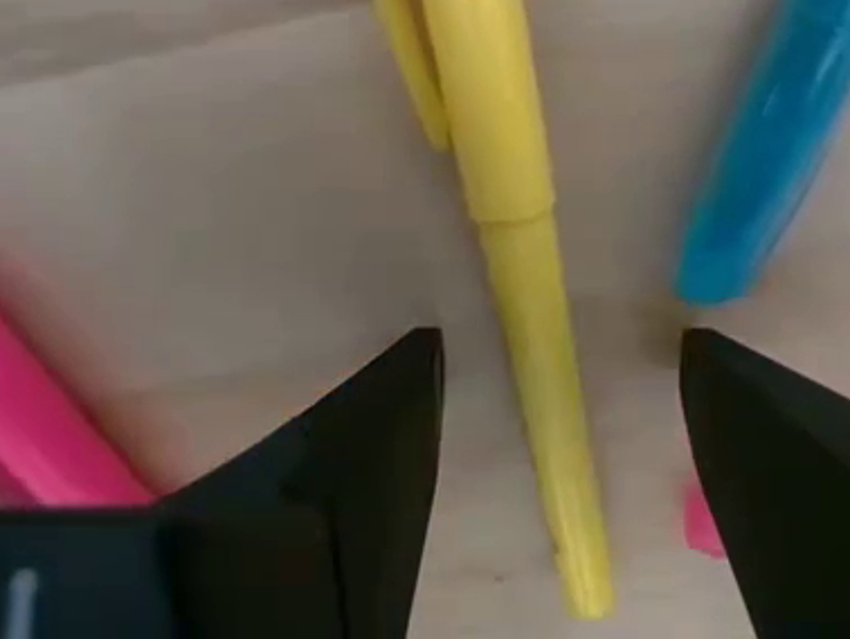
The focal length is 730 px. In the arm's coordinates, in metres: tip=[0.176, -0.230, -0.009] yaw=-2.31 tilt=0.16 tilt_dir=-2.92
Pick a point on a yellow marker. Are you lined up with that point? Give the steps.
Yellow marker: pixel (504, 257)
Going straight down, the gripper lands at: (567, 368)
Error right in the picture: about -0.009 m
Error up in the picture: about 0.019 m
Picture right, in the arm's axes = (cos(yaw), sin(yaw)) = (cos(-2.31), sin(-2.31)) = (-0.674, -0.739)
Picture up, in the arm's axes = (-sin(yaw), cos(yaw)) = (0.739, -0.674)
Move = error right * picture right + error up * picture up = -0.009 * (-0.674, -0.739) + 0.019 * (0.739, -0.674) = (0.020, -0.006) m
New position = tip + move = (0.176, -0.230) + (0.020, -0.006) = (0.196, -0.236) m
Distance to move = sqrt(0.020^2 + (-0.006)^2) = 0.021 m
Lined up (within 0.02 m)? 0.021 >= 0.02, so no
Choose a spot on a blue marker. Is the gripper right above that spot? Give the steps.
Blue marker: pixel (824, 55)
Going straight down, the gripper lands at: (567, 368)
Error right in the picture: about 0.030 m
Error up in the picture: about 0.046 m
Picture right, in the arm's axes = (cos(yaw), sin(yaw)) = (cos(-2.31), sin(-2.31)) = (-0.674, -0.739)
Picture up, in the arm's axes = (-sin(yaw), cos(yaw)) = (0.739, -0.674)
Move = error right * picture right + error up * picture up = 0.030 * (-0.674, -0.739) + 0.046 * (0.739, -0.674) = (0.014, -0.053) m
New position = tip + move = (0.176, -0.230) + (0.014, -0.053) = (0.190, -0.283) m
Distance to move = sqrt(0.014^2 + (-0.053)^2) = 0.055 m
Lined up (within 0.02 m)? 0.055 >= 0.02, so no
